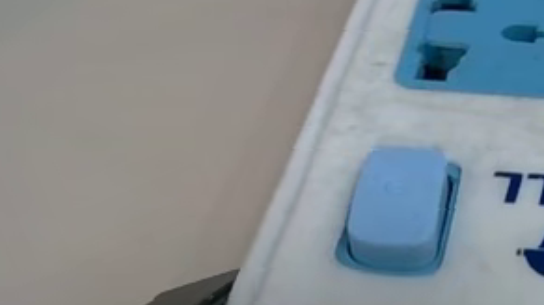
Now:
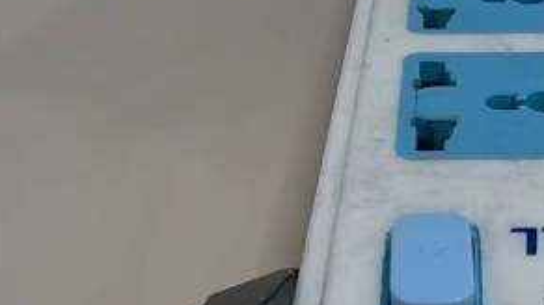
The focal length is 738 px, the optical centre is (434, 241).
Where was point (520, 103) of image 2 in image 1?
moved
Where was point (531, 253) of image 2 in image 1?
moved
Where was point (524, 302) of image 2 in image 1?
moved
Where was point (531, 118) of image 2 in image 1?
moved
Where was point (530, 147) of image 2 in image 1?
moved
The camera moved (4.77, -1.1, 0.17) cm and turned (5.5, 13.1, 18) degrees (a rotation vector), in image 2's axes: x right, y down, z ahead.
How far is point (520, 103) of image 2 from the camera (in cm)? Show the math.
Match in image 1: it moved, so can't triangulate
Depth ≈ 12.1 cm
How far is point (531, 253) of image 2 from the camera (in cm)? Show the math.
Match in image 1: it moved, so can't triangulate
Depth ≈ 9.4 cm
